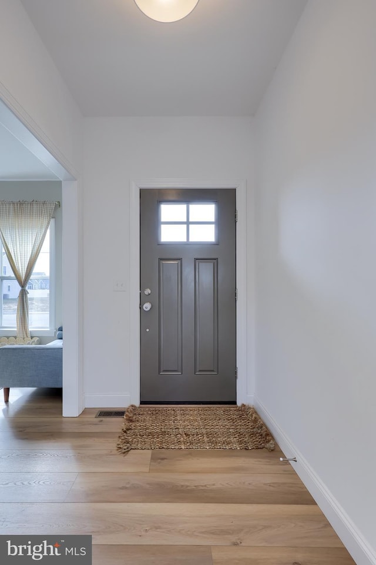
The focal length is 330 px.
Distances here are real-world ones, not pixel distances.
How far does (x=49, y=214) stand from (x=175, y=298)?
8.96 ft

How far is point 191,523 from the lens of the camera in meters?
1.54

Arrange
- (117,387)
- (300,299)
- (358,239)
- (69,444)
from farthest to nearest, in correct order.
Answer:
(117,387)
(69,444)
(300,299)
(358,239)

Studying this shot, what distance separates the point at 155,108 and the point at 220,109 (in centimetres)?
57

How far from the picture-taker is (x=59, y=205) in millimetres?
4738

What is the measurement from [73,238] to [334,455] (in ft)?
8.00

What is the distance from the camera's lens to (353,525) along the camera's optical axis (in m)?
1.34

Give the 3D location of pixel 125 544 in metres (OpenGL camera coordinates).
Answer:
(-0.27, -1.14, -1.42)

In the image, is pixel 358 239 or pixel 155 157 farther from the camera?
pixel 155 157

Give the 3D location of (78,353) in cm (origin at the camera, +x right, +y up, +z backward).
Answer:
(-96, -62, -286)

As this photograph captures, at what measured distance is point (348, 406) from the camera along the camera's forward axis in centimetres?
139

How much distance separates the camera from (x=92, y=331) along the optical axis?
3.01 meters

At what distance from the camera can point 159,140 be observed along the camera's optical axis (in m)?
3.04

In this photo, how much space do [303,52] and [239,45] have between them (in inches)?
18.6

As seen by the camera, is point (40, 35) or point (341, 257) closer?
point (341, 257)

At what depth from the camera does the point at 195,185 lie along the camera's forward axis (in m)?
3.05

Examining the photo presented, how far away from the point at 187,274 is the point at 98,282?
824 millimetres

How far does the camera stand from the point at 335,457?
1.50 metres

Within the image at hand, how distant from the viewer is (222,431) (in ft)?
8.19

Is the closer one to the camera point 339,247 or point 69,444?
point 339,247

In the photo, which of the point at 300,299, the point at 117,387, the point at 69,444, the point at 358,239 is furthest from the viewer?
the point at 117,387

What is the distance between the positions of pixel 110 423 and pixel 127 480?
0.84 metres

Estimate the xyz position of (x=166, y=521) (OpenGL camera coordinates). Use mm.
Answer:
(-103, -1142, -1557)
